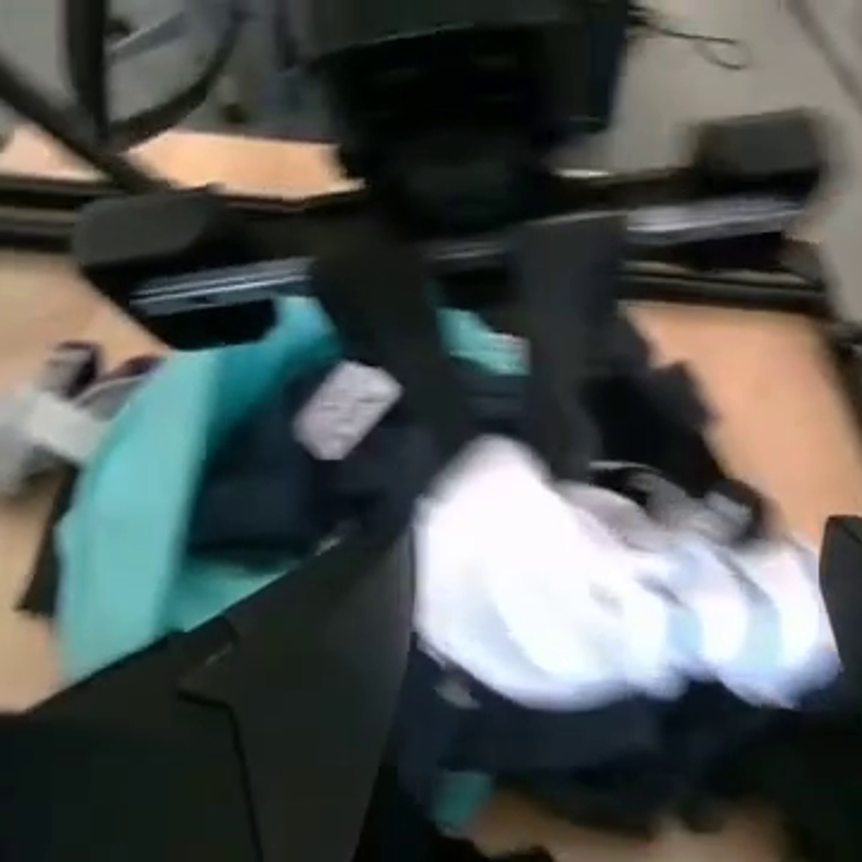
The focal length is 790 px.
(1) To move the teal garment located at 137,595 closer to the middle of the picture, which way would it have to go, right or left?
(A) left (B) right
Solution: B
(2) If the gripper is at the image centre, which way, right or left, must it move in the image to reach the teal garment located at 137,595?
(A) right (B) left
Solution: B
